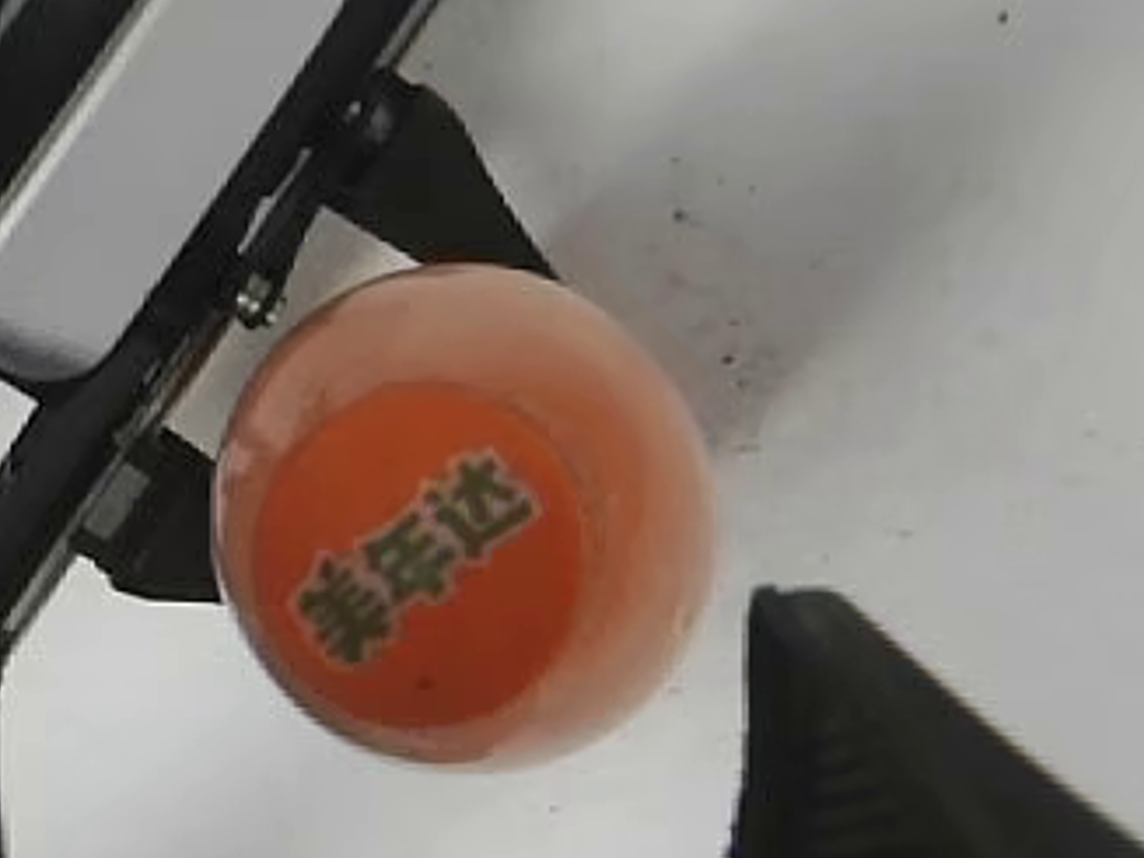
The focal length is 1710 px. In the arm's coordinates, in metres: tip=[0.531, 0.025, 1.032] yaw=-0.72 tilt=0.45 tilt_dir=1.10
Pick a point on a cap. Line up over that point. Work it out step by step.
Cap: at (418, 576)
Going straight down, the gripper lands at: (403, 672)
Offset right in the image ≈ 0.001 m
Offset up in the image ≈ 0.008 m
Image right, in the arm's axes = (cos(yaw), sin(yaw)) = (cos(-0.72), sin(-0.72)) = (0.752, -0.659)
Image up, in the arm's axes = (-sin(yaw), cos(yaw)) = (0.659, 0.752)
Move = offset right · image right + offset up · image up = 0.001 · (0.752, -0.659) + 0.008 · (0.659, 0.752) = (0.006, 0.005) m
New position = tip + move = (0.531, 0.025) + (0.006, 0.005) = (0.537, 0.030) m
Length of the move = √(0.006² + 0.005²) = 0.008 m
Lined up before moving (within 0.02 m)? 0.008 < 0.02, so yes
